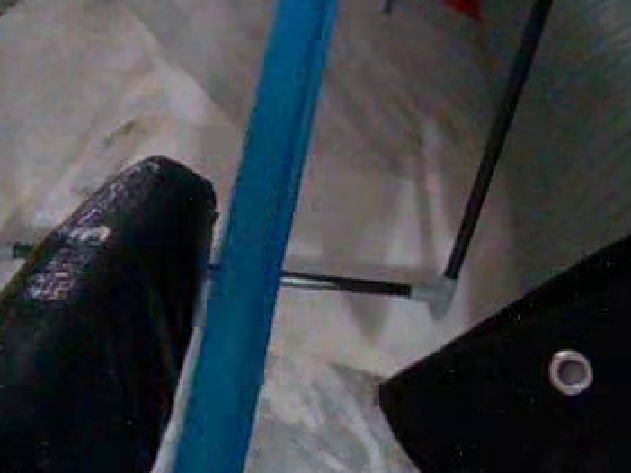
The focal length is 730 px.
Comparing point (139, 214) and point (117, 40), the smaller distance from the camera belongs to point (139, 214).
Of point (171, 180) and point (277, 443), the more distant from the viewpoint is point (277, 443).
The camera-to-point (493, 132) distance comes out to 29.9 in.
